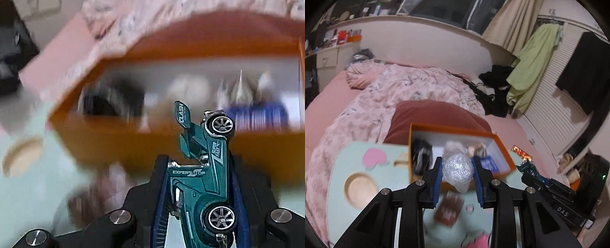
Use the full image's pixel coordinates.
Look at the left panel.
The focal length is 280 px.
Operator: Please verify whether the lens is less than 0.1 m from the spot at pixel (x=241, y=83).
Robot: No
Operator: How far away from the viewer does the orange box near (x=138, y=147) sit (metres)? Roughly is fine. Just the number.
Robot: 0.23
